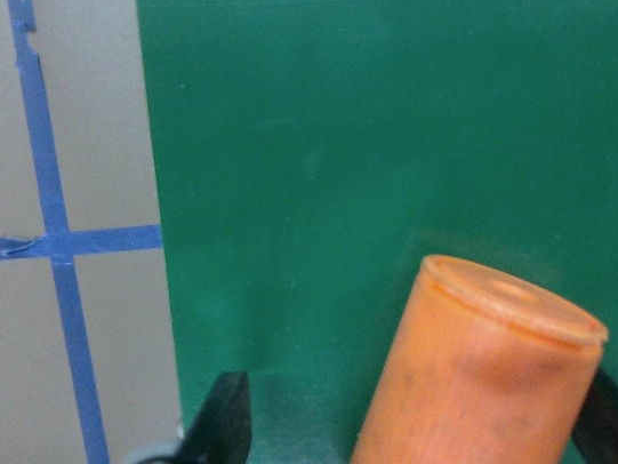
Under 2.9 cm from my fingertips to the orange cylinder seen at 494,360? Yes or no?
no
